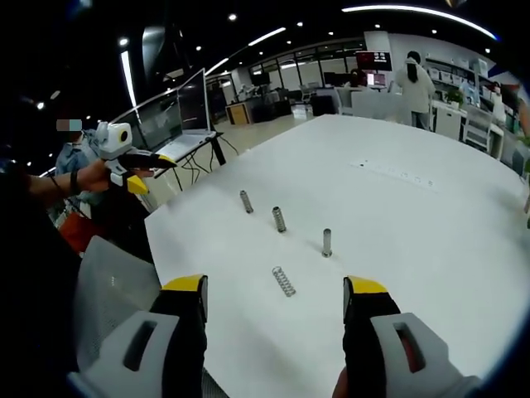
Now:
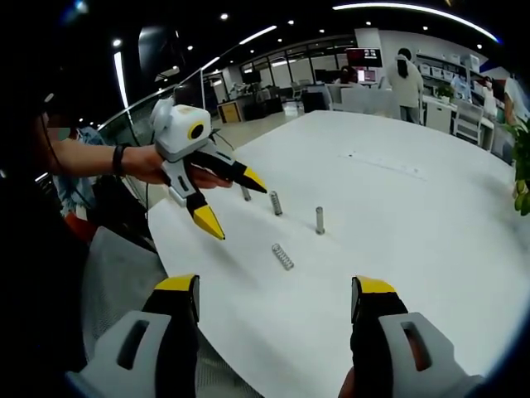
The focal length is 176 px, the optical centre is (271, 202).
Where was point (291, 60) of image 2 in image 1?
[301, 62]
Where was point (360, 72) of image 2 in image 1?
[370, 75]
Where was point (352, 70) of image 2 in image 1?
[361, 73]
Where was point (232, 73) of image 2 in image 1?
[241, 74]
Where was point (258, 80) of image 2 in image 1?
[267, 82]
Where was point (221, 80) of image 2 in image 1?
[230, 82]
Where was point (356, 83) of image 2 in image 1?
[365, 86]
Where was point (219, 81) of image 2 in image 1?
[228, 82]
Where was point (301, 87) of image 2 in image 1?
[310, 90]
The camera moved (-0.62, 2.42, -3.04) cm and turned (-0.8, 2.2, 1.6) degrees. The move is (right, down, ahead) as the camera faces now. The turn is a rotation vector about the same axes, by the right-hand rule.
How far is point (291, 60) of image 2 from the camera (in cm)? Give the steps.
Same point in image 1: (301, 62)
Lens distortion: too large to triangulate
Depth by eye ~ 461.8 cm
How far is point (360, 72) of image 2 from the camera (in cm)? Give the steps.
Same point in image 1: (370, 75)
Lens distortion: too large to triangulate
Depth by eye ~ 218.6 cm
